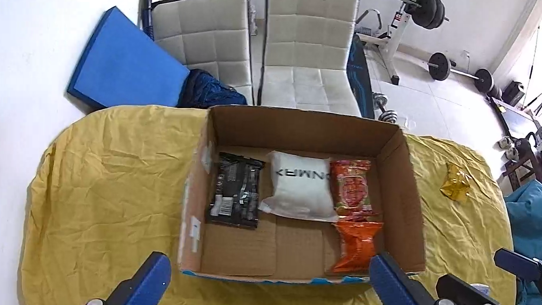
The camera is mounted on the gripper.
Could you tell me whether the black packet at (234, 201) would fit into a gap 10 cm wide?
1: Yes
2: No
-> 1: Yes
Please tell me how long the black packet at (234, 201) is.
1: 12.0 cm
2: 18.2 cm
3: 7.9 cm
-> 1: 12.0 cm
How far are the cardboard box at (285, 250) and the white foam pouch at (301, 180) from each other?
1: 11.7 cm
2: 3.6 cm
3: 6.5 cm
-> 1: 11.7 cm
